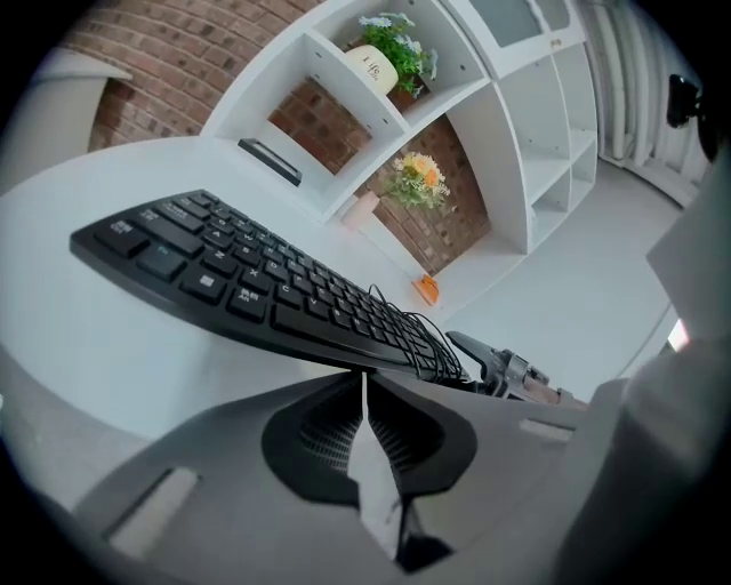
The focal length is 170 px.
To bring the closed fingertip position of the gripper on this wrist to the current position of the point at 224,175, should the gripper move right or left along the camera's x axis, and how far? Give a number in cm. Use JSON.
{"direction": "left", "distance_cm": 20.3}

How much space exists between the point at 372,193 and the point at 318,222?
0.215m

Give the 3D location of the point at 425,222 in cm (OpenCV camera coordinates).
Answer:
(28.0, -32.5, 77.2)

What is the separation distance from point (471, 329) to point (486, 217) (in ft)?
2.083

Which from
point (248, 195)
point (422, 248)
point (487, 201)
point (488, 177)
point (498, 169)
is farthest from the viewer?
point (422, 248)

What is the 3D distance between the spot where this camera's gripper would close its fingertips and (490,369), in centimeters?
20.4

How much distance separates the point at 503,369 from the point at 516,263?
69.8 cm

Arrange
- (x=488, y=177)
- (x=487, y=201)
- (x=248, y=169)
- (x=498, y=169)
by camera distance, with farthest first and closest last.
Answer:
(x=487, y=201), (x=488, y=177), (x=498, y=169), (x=248, y=169)

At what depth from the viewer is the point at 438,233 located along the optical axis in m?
0.835

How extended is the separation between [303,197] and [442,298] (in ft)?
2.541

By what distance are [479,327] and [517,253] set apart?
1.324 ft

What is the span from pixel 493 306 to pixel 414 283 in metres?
0.406

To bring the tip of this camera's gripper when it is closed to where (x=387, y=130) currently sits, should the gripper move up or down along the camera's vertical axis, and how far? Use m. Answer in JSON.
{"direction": "up", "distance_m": 0.403}

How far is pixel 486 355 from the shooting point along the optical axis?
224 mm

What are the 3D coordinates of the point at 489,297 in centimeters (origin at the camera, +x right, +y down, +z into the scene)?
(57.2, 3.7, 70.5)

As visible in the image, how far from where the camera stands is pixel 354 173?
326 mm

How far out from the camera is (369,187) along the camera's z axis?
1.975 ft

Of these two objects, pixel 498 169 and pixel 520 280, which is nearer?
pixel 498 169

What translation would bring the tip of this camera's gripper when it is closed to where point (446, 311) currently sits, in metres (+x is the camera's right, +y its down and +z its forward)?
(0.381, 0.054, 0.689)

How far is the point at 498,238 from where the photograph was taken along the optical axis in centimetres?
74.1

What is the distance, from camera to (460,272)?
2.715 feet

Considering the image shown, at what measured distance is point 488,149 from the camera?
38.2 cm

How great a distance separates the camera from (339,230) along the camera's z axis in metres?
0.425

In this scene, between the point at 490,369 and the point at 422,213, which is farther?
the point at 422,213

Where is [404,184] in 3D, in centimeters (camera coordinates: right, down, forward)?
(9.1, -25.3, 37.0)

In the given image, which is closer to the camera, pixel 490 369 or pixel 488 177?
pixel 490 369

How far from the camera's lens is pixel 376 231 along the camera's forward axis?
642 millimetres
